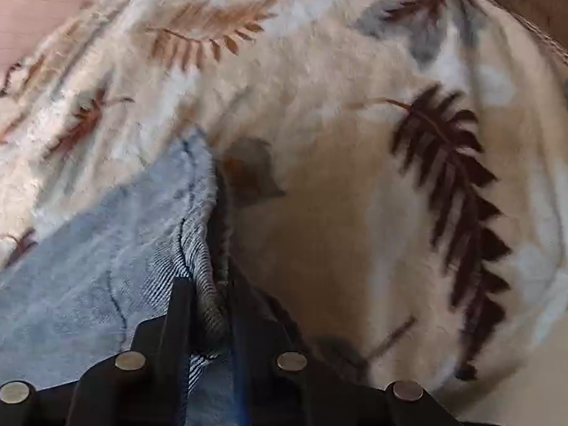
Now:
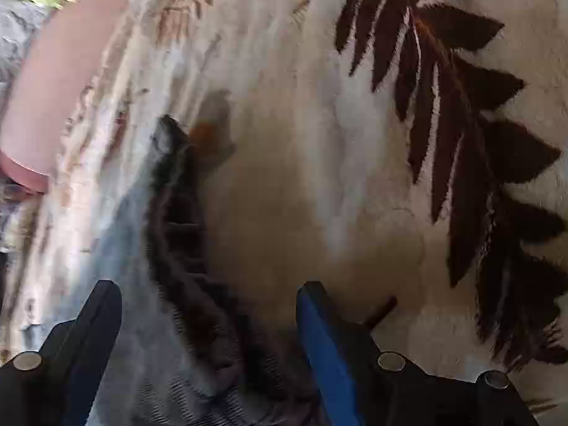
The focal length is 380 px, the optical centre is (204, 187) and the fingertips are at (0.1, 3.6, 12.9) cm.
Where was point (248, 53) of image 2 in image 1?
[296, 120]
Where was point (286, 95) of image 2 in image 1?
[344, 171]
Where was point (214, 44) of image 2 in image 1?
[243, 93]
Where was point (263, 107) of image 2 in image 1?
[319, 171]
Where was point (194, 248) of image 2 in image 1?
[237, 268]
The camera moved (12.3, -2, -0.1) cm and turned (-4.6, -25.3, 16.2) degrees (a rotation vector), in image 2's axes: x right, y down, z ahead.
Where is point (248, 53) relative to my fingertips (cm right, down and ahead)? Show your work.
In image 1: (296, 120)
Lens distortion: small
Corrected for the turn = (296, 120) rotated by (4.6, 25.3, -16.2) degrees = (476, 11)
Shift in x = 476 - 248 = 228 px
Pixels from centre = 476 - 204 = 272 px
Depth = (focal length * move right - pixels from centre * move ahead) / shift = (380 * 12.3 - 272 * (-0.1)) / 228 = (4674 - (-27.2)) / 228 = 4701.2 / 228 = 20.6 cm
Right of the camera ~ 2.5 cm
Down from the camera ~ -7.7 cm
Offset = (right, down, depth) - fingertips = (2.5, -7.7, 20.6) - (0.1, 3.6, 12.9) = (2.4, -11.3, 7.7) cm
Between the fingers? no
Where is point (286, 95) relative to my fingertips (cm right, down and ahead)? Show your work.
In image 1: (344, 171)
Lens distortion: small
Corrected for the turn = (344, 171) rotated by (4.6, 25.3, -16.2) degrees = (571, 48)
Shift in x = 571 - 286 = 285 px
Pixels from centre = 571 - 204 = 367 px
Depth = (focal length * move right - pixels from centre * move ahead) / shift = (380 * 12.3 - 367 * (-0.1)) / 285 = (4674 - (-36.7)) / 285 = 4710.7 / 285 = 16.5 cm
Right of the camera ~ 3.7 cm
Down from the camera ~ -4.1 cm
Offset = (right, down, depth) - fingertips = (3.7, -4.1, 16.5) - (0.1, 3.6, 12.9) = (3.6, -7.7, 3.6) cm
Between the fingers? no
